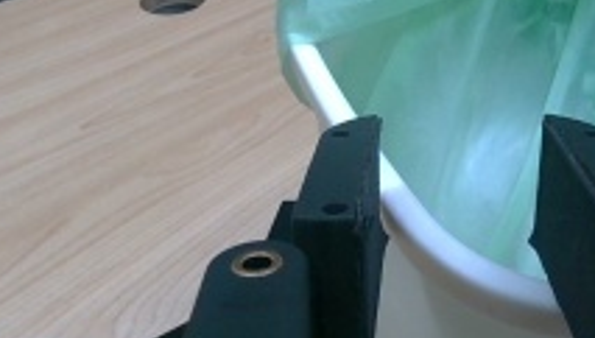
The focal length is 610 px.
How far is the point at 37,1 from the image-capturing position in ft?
1.647

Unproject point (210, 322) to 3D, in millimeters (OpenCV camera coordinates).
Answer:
(-8, 16, 65)

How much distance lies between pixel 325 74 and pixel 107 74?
11.88 inches

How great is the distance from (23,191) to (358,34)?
24.1cm

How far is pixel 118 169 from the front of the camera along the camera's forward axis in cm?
35.5

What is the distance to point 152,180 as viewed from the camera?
1.134 feet

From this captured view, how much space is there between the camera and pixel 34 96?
410 millimetres

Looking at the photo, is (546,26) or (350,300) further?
(546,26)

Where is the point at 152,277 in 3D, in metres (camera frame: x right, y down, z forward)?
(-0.065, 0.050, 0.298)

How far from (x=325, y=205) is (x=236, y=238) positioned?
0.234 m

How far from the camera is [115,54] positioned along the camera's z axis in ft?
1.447

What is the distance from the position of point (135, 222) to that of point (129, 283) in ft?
0.125

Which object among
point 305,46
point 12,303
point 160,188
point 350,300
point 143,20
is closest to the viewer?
point 350,300

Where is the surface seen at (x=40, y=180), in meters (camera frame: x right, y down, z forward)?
(-0.133, 0.006, 0.353)

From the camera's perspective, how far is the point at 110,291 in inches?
11.57

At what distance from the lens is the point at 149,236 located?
317 mm

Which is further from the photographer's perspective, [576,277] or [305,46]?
[305,46]

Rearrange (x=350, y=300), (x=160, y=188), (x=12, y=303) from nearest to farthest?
(x=350, y=300) < (x=12, y=303) < (x=160, y=188)

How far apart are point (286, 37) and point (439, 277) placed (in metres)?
0.094

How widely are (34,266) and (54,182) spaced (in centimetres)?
5.7

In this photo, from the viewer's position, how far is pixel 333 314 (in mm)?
80

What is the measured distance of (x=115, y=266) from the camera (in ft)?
0.999

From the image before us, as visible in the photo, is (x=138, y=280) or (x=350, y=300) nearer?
(x=350, y=300)
